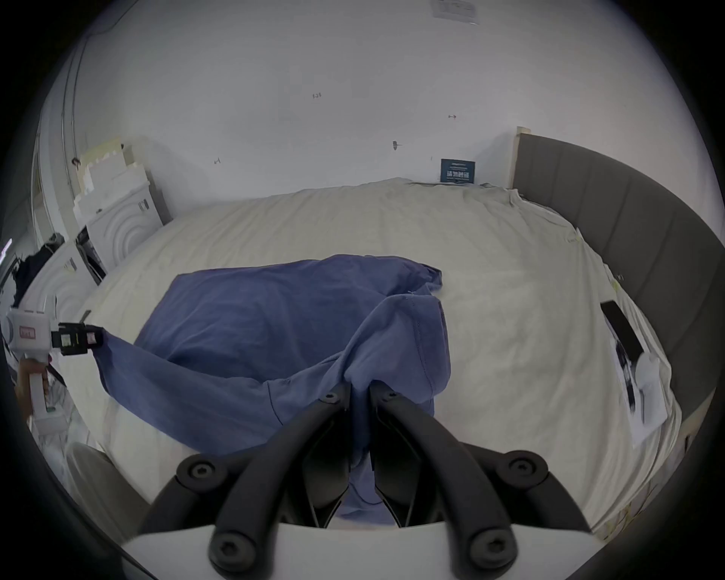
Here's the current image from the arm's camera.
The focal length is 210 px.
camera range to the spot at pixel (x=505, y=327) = 27.5 cm.
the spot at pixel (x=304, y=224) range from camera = 58.8 cm.
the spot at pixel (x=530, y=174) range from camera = 62.5 cm.
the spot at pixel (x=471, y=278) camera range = 35.6 cm.
